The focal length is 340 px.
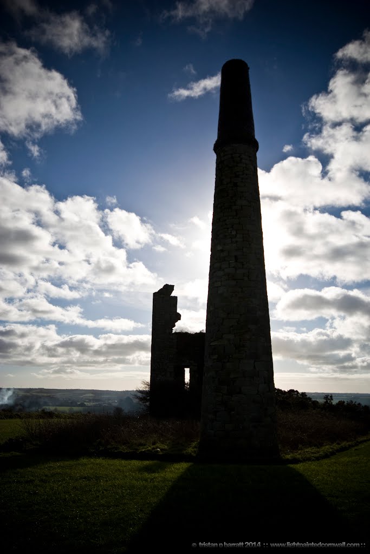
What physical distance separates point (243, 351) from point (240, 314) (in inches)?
43.5

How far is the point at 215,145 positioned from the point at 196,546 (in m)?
11.2

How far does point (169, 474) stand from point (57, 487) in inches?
94.3

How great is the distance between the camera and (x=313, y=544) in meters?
4.58

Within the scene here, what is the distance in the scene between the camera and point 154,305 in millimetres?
22266

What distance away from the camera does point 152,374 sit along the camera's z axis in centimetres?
2112

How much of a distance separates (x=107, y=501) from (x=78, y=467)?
9.45 feet

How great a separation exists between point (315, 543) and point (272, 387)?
5664mm

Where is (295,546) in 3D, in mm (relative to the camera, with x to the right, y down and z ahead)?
(1461, 3562, 4559)

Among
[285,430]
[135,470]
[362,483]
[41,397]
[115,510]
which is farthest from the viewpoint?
[41,397]

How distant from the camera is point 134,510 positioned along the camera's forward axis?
18.7ft

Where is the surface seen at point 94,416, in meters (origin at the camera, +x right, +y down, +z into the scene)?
(-4.01, 6.18, 15.29)

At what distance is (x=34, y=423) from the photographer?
13727 mm

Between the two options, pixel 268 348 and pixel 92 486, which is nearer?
pixel 92 486

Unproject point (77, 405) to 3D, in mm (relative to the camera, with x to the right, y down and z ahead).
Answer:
(-22545, 26906, 72125)

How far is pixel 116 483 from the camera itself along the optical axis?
7.18 meters

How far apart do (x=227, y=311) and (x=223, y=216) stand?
310 cm

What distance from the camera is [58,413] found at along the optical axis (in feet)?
85.7

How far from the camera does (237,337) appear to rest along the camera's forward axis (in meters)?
10.1

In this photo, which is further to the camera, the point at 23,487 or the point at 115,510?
the point at 23,487

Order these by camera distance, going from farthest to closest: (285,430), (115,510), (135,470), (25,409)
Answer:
(25,409) > (285,430) > (135,470) > (115,510)

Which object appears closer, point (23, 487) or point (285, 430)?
point (23, 487)

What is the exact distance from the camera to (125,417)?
620 inches
